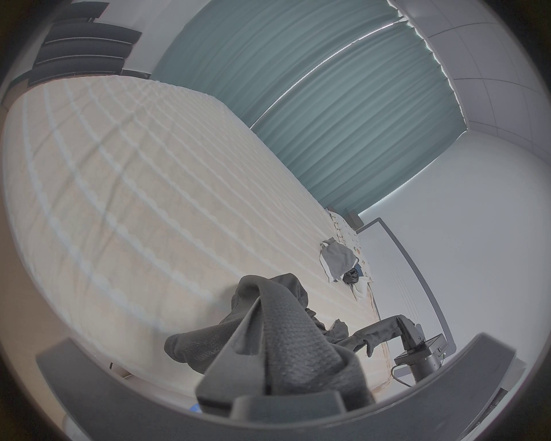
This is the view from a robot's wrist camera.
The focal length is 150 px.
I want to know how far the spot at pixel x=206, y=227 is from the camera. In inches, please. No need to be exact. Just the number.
12

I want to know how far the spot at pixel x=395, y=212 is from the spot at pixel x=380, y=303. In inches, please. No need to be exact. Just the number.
40

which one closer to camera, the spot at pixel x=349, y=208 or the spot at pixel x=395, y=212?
spot at pixel x=395, y=212

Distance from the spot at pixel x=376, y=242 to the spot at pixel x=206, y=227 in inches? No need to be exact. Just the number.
63

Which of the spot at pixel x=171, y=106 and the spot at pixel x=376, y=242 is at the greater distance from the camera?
spot at pixel x=376, y=242

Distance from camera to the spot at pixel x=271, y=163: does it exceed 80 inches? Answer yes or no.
no

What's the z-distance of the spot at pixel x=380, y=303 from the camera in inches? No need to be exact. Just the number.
36

